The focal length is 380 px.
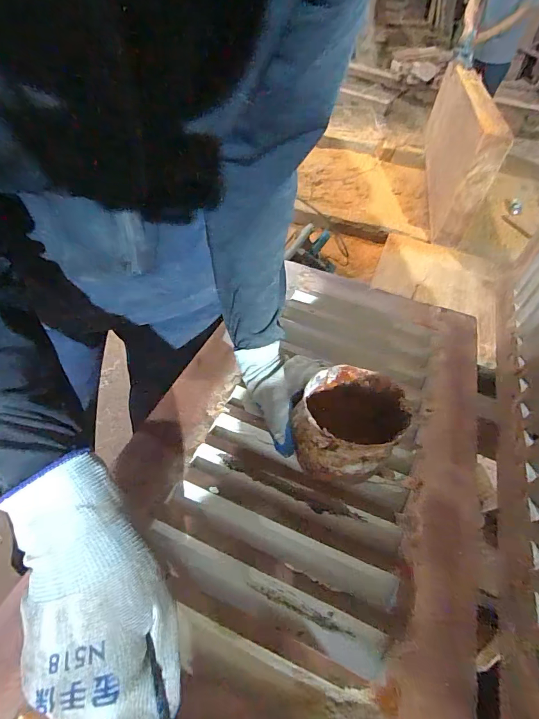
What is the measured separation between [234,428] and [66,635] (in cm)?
23.6

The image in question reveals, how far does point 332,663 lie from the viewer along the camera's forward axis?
0.897 feet

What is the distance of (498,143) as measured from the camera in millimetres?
1648

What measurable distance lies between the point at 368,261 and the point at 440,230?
355 millimetres

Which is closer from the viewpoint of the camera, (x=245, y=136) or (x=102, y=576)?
(x=102, y=576)

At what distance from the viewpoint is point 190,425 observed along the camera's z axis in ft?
1.278

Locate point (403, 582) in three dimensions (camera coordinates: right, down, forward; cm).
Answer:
(10.7, 17.8, 30.6)

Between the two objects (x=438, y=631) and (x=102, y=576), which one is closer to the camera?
(x=102, y=576)

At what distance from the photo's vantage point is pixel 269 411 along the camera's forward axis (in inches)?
14.58

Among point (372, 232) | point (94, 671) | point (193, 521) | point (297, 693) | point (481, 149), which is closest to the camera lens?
point (94, 671)

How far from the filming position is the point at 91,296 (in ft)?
1.335

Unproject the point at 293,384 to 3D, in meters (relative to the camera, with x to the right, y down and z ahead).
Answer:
(0.024, 0.024, 0.379)

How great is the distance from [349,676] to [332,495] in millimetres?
133

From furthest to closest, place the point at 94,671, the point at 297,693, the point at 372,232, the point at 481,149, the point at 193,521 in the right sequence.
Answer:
the point at 372,232
the point at 481,149
the point at 193,521
the point at 297,693
the point at 94,671

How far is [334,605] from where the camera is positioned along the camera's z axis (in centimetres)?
29.3

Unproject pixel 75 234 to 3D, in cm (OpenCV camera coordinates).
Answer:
(-18.0, -11.6, 34.3)

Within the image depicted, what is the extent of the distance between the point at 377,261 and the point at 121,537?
1.914 meters

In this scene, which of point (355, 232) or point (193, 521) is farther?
point (355, 232)

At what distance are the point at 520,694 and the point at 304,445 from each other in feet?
0.730

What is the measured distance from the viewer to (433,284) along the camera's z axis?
1.745 metres

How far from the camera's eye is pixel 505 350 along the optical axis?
52.8cm

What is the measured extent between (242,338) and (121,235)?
15.4cm

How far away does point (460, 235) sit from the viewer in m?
1.914
